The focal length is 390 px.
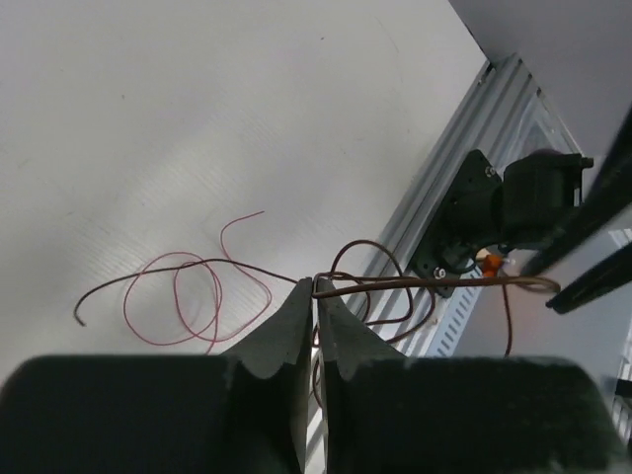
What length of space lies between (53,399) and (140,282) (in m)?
0.289

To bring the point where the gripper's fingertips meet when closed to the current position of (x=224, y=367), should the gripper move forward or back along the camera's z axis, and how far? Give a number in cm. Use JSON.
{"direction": "back", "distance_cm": 11.3}

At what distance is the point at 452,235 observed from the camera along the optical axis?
45.6 cm

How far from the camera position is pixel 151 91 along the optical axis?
318 mm

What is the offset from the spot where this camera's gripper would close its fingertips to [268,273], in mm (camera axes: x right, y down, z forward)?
(-32, 8, 201)

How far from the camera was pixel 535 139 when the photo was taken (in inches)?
23.39

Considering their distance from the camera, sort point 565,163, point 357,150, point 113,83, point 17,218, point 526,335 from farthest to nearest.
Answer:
point 526,335 → point 357,150 → point 565,163 → point 113,83 → point 17,218

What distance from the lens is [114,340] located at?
28.9 cm

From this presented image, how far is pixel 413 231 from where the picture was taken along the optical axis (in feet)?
1.452

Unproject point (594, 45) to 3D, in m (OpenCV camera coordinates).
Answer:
(0.407, -0.278, 0.526)

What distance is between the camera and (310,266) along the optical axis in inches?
14.65

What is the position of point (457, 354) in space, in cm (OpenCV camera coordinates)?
(18.6, 13.3, 46.7)

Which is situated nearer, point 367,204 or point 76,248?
point 76,248

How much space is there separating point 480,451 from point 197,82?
0.361m

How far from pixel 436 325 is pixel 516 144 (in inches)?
12.39

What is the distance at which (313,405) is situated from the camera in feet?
1.195

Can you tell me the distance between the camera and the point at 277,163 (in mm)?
363

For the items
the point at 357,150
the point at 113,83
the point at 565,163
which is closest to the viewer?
the point at 113,83

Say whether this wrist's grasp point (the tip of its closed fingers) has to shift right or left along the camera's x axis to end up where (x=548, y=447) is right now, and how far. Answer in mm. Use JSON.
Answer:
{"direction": "right", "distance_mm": 21}

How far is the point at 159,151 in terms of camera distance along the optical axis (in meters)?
0.315

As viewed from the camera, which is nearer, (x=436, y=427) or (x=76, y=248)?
(x=436, y=427)

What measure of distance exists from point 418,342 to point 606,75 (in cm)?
48.6

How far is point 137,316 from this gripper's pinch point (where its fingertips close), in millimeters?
198

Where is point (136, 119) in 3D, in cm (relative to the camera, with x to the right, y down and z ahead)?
(-13.4, -10.0, 31.0)

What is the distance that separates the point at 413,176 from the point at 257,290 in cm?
23.6

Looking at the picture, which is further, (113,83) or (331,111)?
(331,111)

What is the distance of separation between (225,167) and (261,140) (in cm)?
4.4
